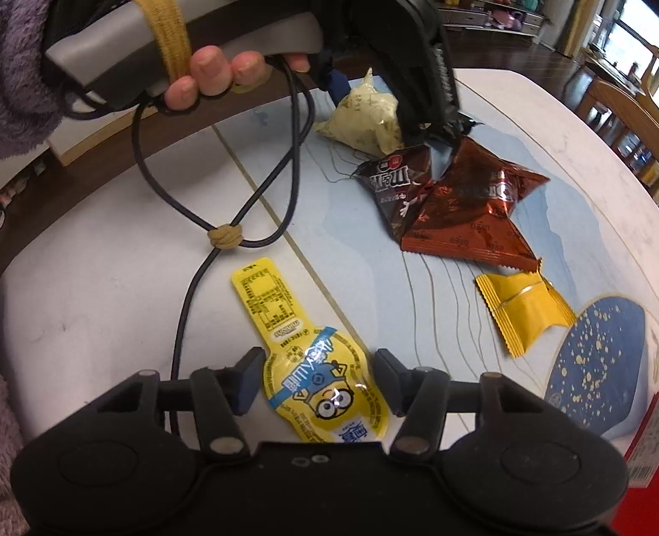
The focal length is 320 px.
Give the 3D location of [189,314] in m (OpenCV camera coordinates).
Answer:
(-0.085, 0.028, 0.177)

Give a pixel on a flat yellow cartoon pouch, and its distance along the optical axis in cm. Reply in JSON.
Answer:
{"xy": [323, 387], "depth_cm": 13.5}

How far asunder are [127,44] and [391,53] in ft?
0.453

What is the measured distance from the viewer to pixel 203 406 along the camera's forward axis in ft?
0.227

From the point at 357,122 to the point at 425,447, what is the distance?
22.1 centimetres

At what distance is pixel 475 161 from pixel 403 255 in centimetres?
8.9

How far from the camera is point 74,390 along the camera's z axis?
0.148 metres

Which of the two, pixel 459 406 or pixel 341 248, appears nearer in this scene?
pixel 459 406

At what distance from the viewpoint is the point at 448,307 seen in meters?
0.186

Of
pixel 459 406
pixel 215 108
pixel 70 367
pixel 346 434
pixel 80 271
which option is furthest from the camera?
pixel 215 108

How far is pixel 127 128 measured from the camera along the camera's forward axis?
138.8 centimetres

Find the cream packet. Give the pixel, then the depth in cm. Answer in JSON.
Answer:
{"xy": [366, 116], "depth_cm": 21.5}

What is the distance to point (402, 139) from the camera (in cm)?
21.4

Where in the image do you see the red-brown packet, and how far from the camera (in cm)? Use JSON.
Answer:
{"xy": [467, 213], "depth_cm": 18.7}

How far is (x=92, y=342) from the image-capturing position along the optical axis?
0.539ft

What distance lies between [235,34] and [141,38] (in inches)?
1.93

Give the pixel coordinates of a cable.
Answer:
(182, 315)

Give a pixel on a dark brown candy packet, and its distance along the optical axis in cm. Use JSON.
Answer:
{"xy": [391, 179], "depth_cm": 21.0}

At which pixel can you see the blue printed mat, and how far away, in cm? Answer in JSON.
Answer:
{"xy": [357, 256], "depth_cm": 20.0}

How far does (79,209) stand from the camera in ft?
0.703

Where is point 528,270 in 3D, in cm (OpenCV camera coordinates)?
(12.9, 0.0, 17.5)

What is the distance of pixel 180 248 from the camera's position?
0.198m

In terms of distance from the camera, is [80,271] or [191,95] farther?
[80,271]
